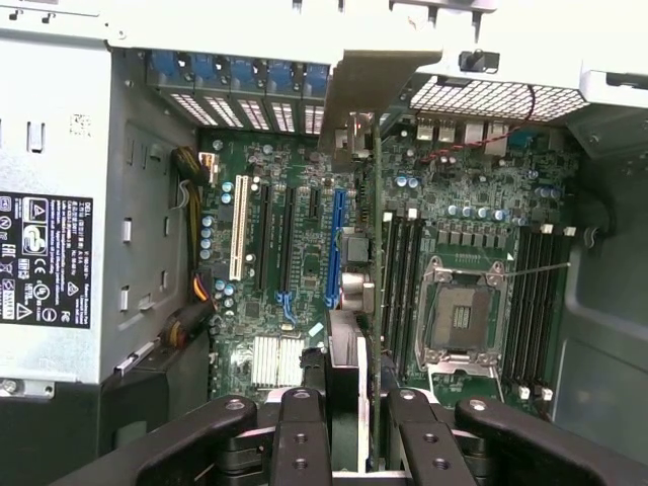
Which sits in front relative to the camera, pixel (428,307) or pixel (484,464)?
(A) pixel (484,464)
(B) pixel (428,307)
A
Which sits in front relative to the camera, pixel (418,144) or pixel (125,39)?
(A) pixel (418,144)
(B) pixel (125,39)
B
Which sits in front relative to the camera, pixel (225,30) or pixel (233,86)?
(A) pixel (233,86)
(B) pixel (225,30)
B
